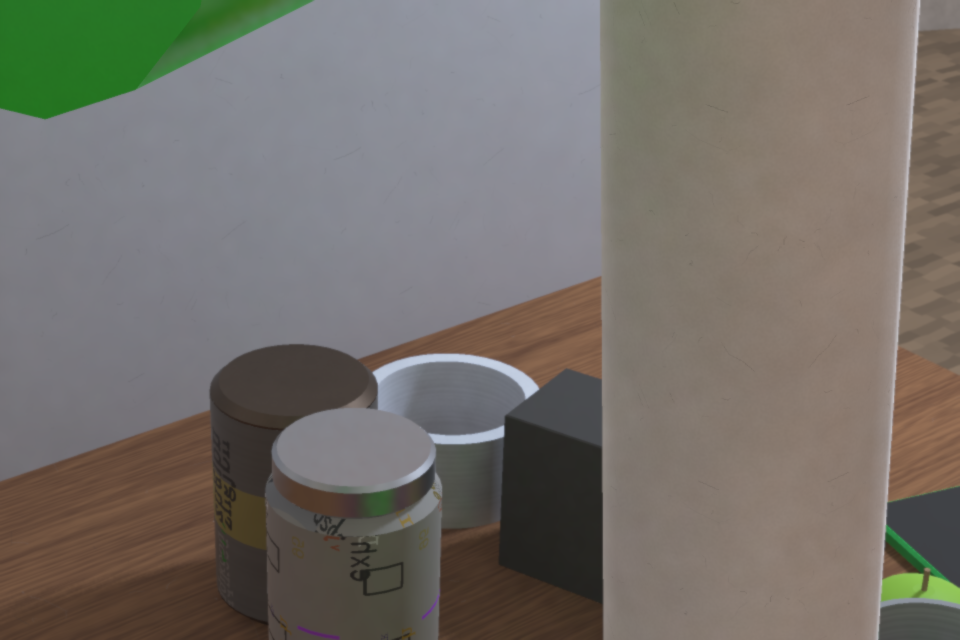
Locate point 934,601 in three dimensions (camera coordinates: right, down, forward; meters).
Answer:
(0.171, 0.106, 0.731)

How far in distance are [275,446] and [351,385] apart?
0.08m

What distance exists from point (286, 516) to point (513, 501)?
6.50 inches

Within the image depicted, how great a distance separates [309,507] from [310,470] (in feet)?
0.05

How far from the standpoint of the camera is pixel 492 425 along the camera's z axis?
101.7cm

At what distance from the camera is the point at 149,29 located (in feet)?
1.16

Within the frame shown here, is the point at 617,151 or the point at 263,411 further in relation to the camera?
the point at 263,411

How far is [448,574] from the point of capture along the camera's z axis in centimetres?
91.9

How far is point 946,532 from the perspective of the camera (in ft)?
3.12

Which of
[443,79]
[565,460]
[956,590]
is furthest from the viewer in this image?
[443,79]

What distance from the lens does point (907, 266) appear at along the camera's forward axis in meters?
3.47

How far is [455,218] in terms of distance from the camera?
111.7cm

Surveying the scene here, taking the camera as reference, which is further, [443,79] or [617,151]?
[443,79]

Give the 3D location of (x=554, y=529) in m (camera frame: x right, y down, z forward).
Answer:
(0.034, 0.097, 0.900)

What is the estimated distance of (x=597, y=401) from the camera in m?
0.90

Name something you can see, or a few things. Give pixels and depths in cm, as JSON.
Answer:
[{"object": "jar", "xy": [353, 529], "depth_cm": 76.1}]

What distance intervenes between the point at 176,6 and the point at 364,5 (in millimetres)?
678

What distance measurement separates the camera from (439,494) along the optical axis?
788 millimetres
